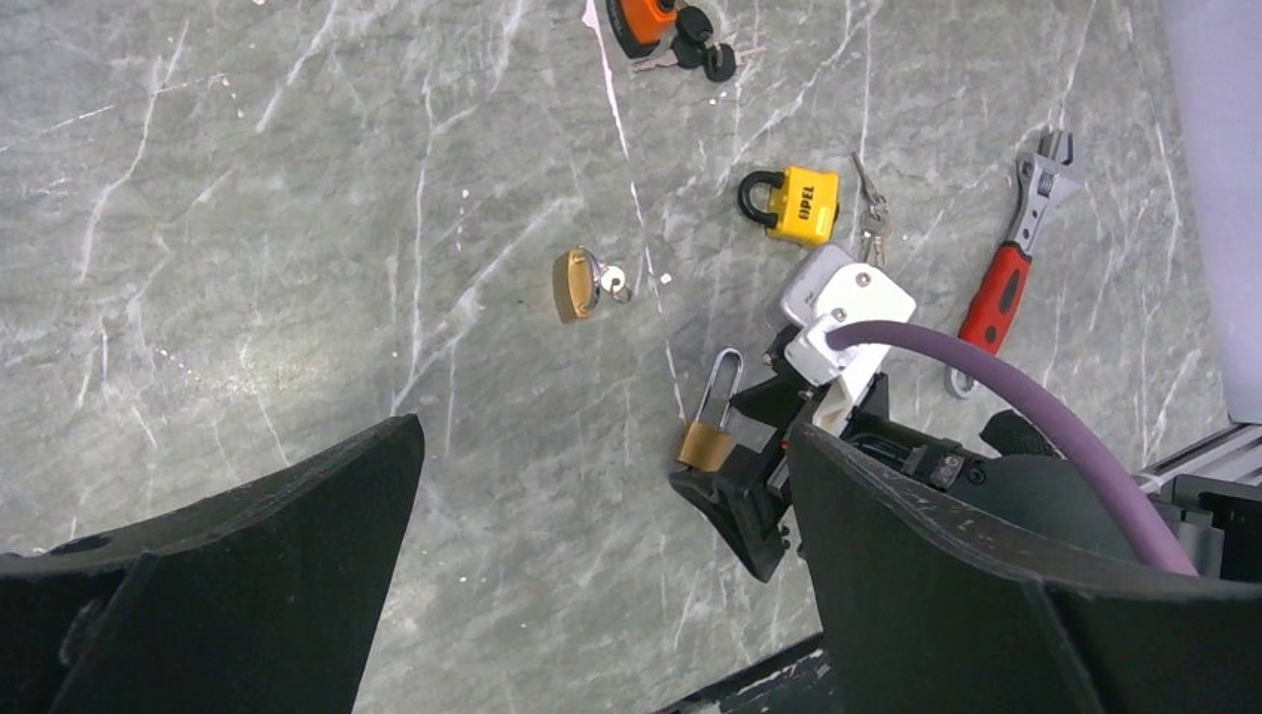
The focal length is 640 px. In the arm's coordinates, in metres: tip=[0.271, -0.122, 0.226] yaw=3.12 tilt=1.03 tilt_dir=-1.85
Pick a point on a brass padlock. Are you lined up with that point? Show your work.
Brass padlock: pixel (707, 442)
Going straight down, the gripper lands at: (457, 425)
Offset right in the image ≈ 0.147 m
Offset up in the image ≈ -0.010 m
Image right, in the arm's axes = (cos(yaw), sin(yaw)) = (cos(3.12), sin(3.12)) = (-1.000, 0.022)
Image up, in the arm's axes = (-sin(yaw), cos(yaw)) = (-0.022, -1.000)
Move = offset right · image right + offset up · image up = 0.147 · (-1.000, 0.022) + (-0.010) · (-0.022, -1.000) = (-0.147, 0.013) m
Target = tip + move = (0.271, -0.122) + (-0.147, 0.013) = (0.124, -0.109) m
Distance to move = √((-0.147)² + 0.013²) = 0.148 m
Lined up (within 0.02 m)? 0.148 ≥ 0.02, so no
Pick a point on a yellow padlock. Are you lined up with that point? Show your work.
Yellow padlock: pixel (799, 216)
Going straight down, the gripper lands at: (457, 425)
Offset right in the image ≈ 0.201 m
Offset up in the image ≈ 0.133 m
Image right, in the arm's axes = (cos(yaw), sin(yaw)) = (cos(3.12), sin(3.12)) = (-1.000, 0.022)
Image up, in the arm's axes = (-sin(yaw), cos(yaw)) = (-0.022, -1.000)
Move = offset right · image right + offset up · image up = 0.201 · (-1.000, 0.022) + 0.133 · (-0.022, -1.000) = (-0.204, -0.129) m
Target = tip + move = (0.271, -0.122) + (-0.204, -0.129) = (0.067, -0.251) m
Distance to move = √((-0.204)² + (-0.129)²) = 0.241 m
Lined up (within 0.02 m)? 0.241 ≥ 0.02, so no
